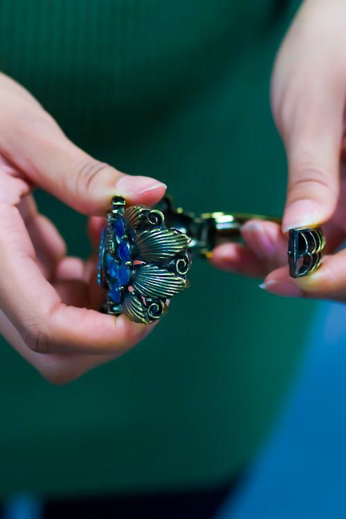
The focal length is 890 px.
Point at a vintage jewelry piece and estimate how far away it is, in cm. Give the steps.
Position in the image: (170, 252)
Endpoints: (99, 265), (320, 232)
Size in the image = √((320 - 99)² + (265 - 232)²) = 223 px
Real size ≈ 8.7 cm
Distance = focal length · real size / size in the image = 890 · 8.7 / 223 = 34.7 cm
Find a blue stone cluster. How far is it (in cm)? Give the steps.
Position in the image: (118, 261)
Endpoints: (115, 304), (121, 216)
Size in the image = √((121 - 115)² + (304 - 216)²) = 88 px
Real size ≈ 3.5 cm
Distance = focal length · real size / size in the image = 890 · 3.5 / 88 = 35.4 cm
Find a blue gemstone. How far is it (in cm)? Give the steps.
Position in the image: (100, 258)
Endpoints: (99, 286), (103, 229)
Size in the image = √((103 - 99)² + (286 - 229)²) = 57 px
Real size ≈ 2.3 cm
Distance = focal length · real size / size in the image = 890 · 2.3 / 57 = 35.9 cm
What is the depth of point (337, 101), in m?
0.403
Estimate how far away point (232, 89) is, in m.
0.470
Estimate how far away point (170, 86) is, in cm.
45.2
